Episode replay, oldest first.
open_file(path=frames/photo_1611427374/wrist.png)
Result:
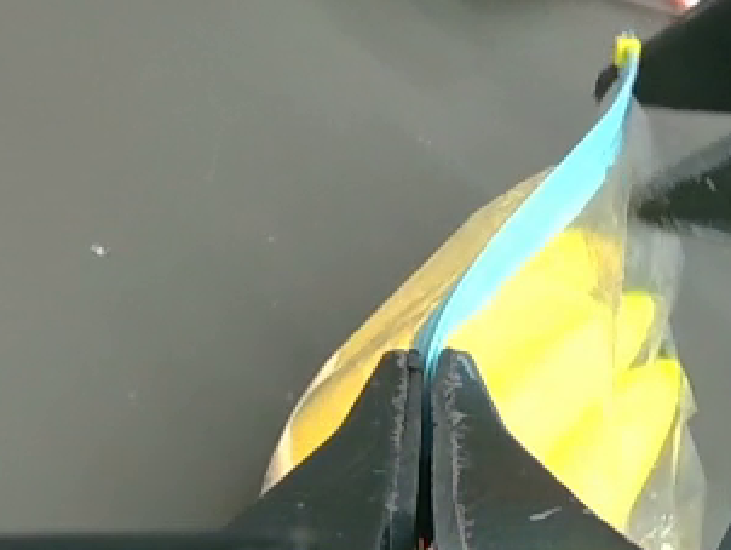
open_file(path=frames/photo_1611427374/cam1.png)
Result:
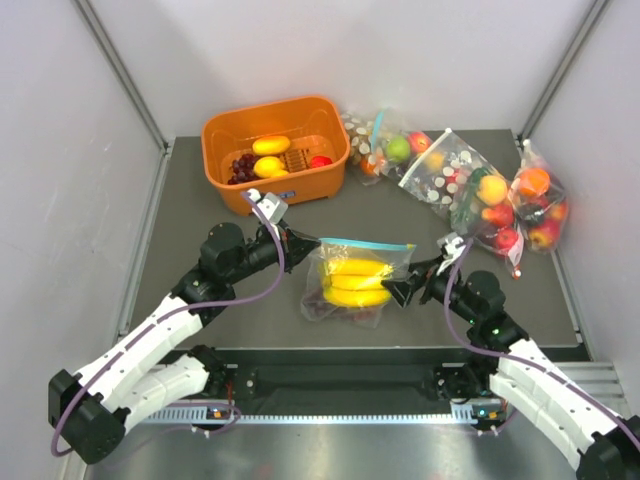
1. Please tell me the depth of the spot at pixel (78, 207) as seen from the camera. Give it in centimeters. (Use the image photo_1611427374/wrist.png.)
43.4 cm
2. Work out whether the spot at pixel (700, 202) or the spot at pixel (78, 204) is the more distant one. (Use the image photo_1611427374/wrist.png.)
the spot at pixel (78, 204)
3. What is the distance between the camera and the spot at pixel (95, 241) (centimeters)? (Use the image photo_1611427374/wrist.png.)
42.8 cm
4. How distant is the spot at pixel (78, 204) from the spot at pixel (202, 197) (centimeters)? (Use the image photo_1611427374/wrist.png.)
5.6 cm
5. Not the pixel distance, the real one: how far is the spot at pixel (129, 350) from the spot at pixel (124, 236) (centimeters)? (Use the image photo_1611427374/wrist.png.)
5.6 cm
